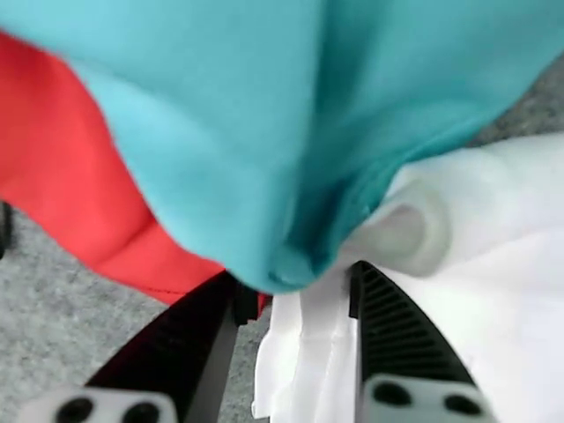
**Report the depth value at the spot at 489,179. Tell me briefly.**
The spot at 489,179 appears at a camera distance of 10.9 cm.

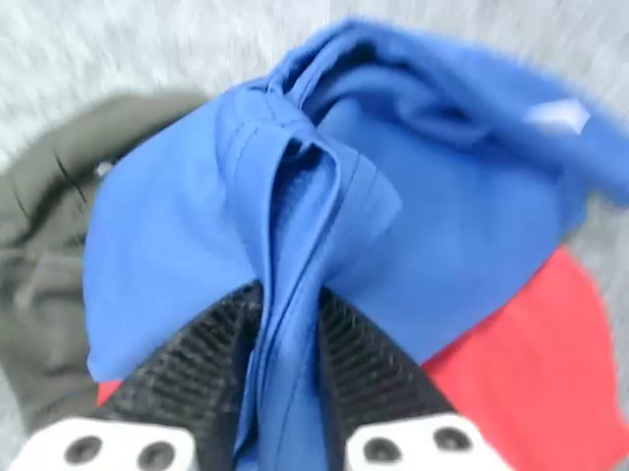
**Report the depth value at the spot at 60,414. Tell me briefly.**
The spot at 60,414 appears at a camera distance of 21.8 cm.

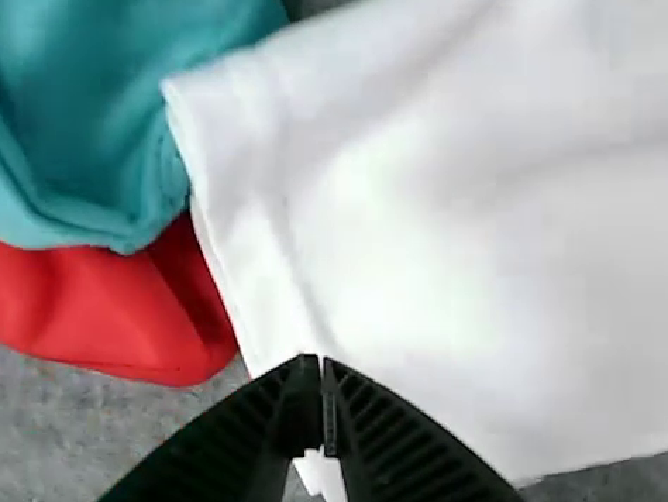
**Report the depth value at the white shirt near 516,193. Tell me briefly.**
The white shirt near 516,193 appears at a camera distance of 16.5 cm.

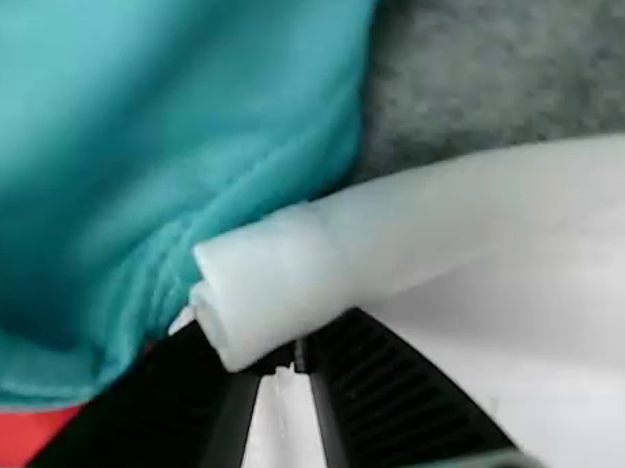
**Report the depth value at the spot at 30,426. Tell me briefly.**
The spot at 30,426 appears at a camera distance of 11.7 cm.

